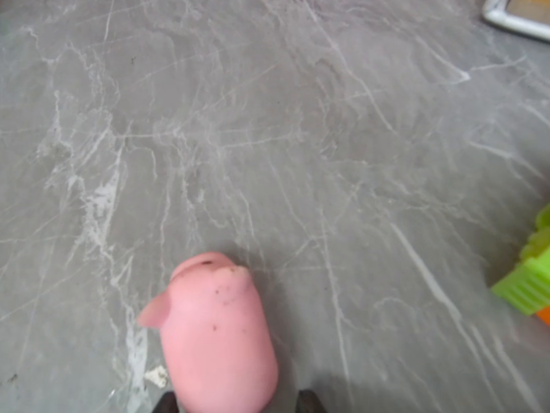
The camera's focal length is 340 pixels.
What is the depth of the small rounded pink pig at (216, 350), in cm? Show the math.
True span ≈ 2.9 cm
Edges: (169, 375), (266, 325)
Span in pixels = √((266 − 169)² + (375 − 325)²) = 109 px
Distance from the camera = focal length × true span / span in pixels = 340 × 2.9 / 109 = 9.0 cm
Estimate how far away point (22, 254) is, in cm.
13.7
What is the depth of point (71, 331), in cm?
12.1
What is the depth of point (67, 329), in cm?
12.2
